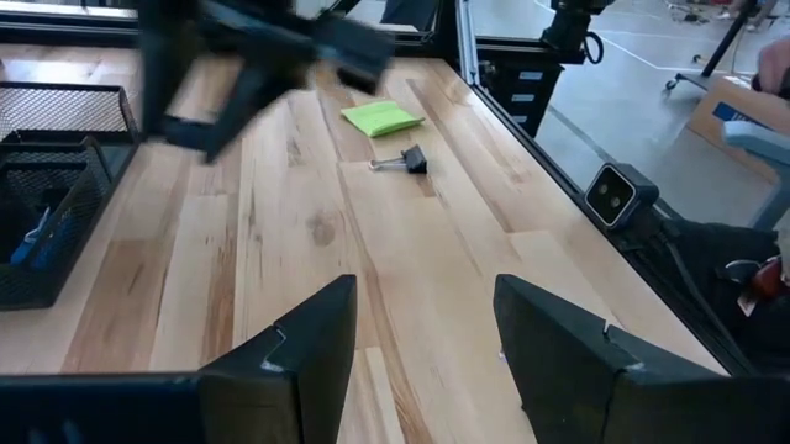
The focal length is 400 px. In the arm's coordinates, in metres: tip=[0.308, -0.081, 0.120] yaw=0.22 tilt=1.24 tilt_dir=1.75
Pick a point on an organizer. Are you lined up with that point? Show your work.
Organizer: at (51, 185)
Where the gripper would land if lowered vertically: below the picture
Gap right in the picture: about -0.258 m
Gap up in the picture: about 0.174 m
Picture right, in the arm's axes = (cos(yaw), sin(yaw)) = (cos(0.22), sin(0.22)) = (0.976, 0.218)
Picture up, in the arm's axes = (-sin(yaw), cos(yaw)) = (-0.218, 0.976)
Move = gap right * picture right + gap up * picture up = -0.258 * (0.976, 0.218) + 0.174 * (-0.218, 0.976) = (-0.290, 0.114) m
New position = tip + move = (0.308, -0.081) + (-0.290, 0.114) = (0.018, 0.033) m
Distance to move = sqrt((-0.290)^2 + 0.114^2) = 0.312 m
Lined up (within 0.02 m)? 0.312 >= 0.02, so no
